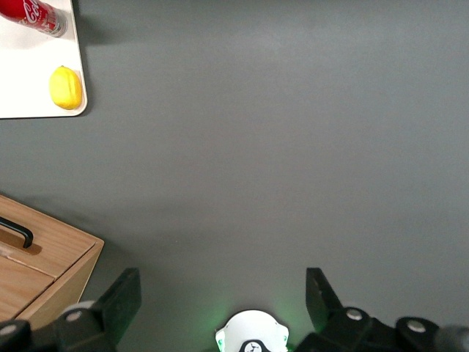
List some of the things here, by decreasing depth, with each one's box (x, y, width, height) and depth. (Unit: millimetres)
white tray: [0, 0, 87, 119], 577 mm
yellow lemon: [49, 66, 33, 44], 553 mm
wooden drawer box: [0, 196, 103, 133], 487 mm

